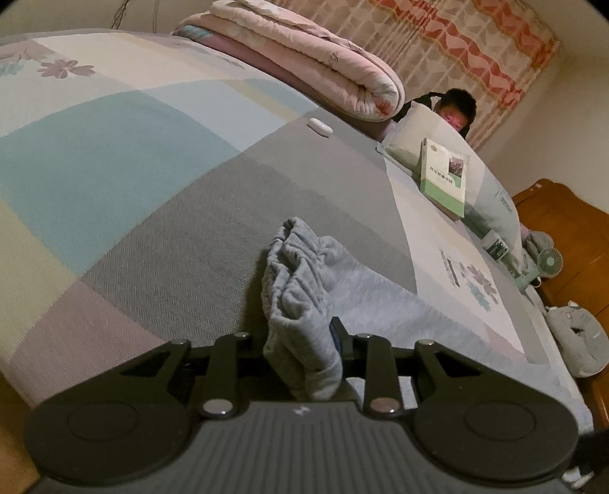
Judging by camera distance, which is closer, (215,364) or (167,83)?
(215,364)

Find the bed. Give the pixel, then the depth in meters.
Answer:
[133,182], 0.174 meters

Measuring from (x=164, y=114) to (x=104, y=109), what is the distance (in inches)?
2.88

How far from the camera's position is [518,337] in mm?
430

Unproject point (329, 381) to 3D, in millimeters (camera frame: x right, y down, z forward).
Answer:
(11, 51, 107)

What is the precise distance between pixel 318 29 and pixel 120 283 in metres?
1.022

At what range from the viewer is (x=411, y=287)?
0.285 meters

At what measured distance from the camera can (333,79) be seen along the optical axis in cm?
81.9

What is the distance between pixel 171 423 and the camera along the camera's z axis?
0.049 meters

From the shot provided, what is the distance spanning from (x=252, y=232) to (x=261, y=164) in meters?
0.119

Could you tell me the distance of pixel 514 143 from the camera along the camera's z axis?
6.384 feet

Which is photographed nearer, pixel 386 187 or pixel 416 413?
pixel 416 413

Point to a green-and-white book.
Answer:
(445, 176)

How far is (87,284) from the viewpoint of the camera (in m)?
0.111

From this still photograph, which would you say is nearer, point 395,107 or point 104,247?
point 104,247

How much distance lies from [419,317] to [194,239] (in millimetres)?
197

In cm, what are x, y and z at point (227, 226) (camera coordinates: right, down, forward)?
(-5.3, -2.2, 19.9)

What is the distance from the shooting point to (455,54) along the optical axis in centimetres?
169.8

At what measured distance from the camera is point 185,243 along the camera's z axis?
16.7cm
